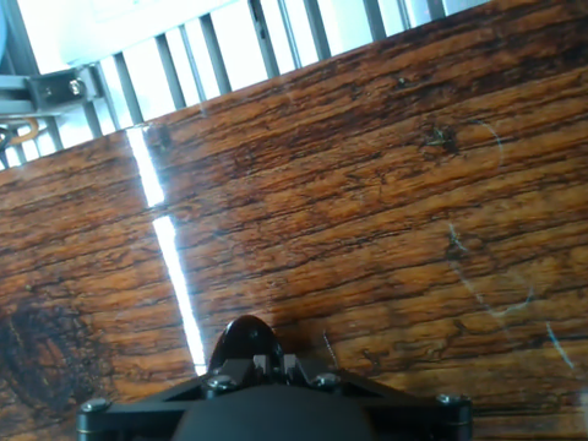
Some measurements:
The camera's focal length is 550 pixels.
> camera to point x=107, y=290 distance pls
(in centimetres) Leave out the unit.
47.4
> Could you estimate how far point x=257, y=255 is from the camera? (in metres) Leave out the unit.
0.430
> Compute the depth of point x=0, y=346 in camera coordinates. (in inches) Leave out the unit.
20.3
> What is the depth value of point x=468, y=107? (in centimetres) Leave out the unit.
37.0
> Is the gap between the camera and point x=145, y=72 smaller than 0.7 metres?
Yes
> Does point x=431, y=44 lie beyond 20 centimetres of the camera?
Yes
